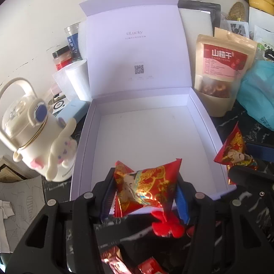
The distance between the camera and the red-and-gold snack packet at (147, 187) comes out to 8.7 centimetres.
From the lens, the open white gift box at (147, 137) is about 25.0 centimetres away.
From the red-and-gold snack packet at (147, 187) to the open white gift box at (147, 137) it is 16.7 centimetres.
